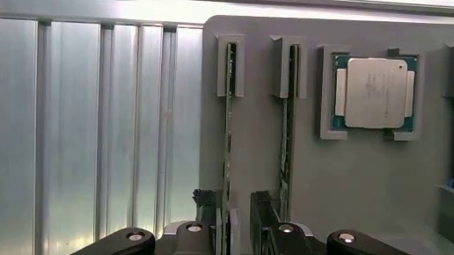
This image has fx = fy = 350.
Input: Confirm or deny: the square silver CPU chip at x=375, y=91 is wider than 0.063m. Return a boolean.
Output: False
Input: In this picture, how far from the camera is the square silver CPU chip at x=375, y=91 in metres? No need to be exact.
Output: Approx. 0.21m.
